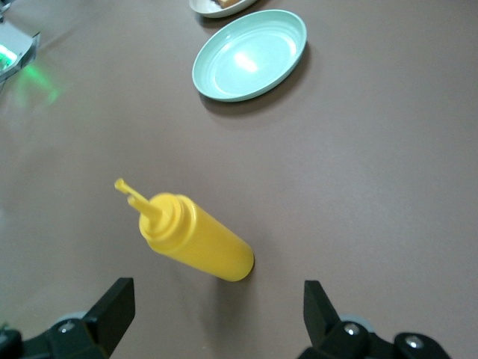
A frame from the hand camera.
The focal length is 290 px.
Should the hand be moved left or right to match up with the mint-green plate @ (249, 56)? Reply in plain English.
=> For alignment with the mint-green plate @ (249, 56), the direction of travel is right.
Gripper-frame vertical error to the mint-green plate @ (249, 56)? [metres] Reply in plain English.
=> The TCP, moving up or down in the gripper's own frame to center on the mint-green plate @ (249, 56), needs to go 0.231 metres up.
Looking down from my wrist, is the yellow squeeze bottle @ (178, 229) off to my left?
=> Yes.
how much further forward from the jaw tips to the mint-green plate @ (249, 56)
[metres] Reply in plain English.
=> Only counting the approach direction, the mint-green plate @ (249, 56) is forward of the fingertip plane by 0.354 metres.
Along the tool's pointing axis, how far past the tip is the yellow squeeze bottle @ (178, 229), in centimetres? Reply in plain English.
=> For the fingertips to be even with the yellow squeeze bottle @ (178, 229), the arm must advance 4.5 centimetres.
